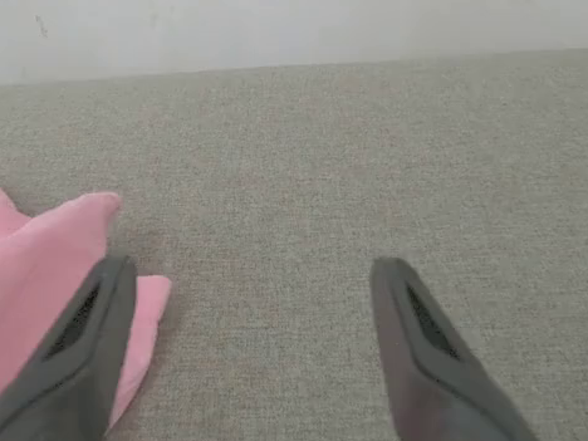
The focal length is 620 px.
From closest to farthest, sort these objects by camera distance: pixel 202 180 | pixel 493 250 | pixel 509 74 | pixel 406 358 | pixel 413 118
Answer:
1. pixel 406 358
2. pixel 493 250
3. pixel 202 180
4. pixel 413 118
5. pixel 509 74

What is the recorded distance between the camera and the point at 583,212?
0.986ft

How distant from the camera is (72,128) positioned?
377 mm

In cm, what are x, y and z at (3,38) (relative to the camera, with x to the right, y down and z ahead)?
(-27.8, -17.3, 56.6)

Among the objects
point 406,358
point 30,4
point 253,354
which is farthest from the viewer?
point 30,4

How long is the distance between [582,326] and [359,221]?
0.334 ft

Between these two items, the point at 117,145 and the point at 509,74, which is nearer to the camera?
the point at 117,145

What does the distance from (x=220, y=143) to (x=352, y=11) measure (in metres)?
0.266

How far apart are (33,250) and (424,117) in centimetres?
24.5

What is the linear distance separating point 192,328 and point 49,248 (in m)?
0.065

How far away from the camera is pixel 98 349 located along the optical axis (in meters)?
0.086

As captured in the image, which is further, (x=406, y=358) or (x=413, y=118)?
(x=413, y=118)

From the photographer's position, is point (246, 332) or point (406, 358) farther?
point (246, 332)

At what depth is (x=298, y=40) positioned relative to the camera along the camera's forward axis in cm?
57.3

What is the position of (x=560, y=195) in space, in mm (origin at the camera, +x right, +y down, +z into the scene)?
(130, -12, 312)

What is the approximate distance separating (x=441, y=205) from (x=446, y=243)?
2.8 cm

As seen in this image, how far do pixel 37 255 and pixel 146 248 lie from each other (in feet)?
0.245

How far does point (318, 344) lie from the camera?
241 mm

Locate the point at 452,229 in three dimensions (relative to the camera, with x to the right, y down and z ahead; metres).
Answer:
(0.072, 0.004, 0.291)

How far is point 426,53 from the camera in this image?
583 millimetres

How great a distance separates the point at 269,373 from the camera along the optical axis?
0.232 metres

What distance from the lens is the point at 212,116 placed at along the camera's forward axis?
381 mm

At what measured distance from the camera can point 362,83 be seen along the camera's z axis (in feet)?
1.383
